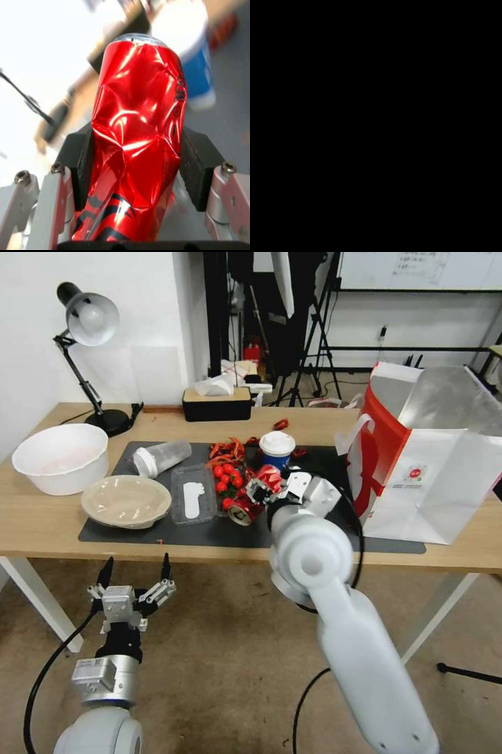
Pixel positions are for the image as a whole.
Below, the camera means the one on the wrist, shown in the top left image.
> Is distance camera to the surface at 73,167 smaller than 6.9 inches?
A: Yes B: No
A
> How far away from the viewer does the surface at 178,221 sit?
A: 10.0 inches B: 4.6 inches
A
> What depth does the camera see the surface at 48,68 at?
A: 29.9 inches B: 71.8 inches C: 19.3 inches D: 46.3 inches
A
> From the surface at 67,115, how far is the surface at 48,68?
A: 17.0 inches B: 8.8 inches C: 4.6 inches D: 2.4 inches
B
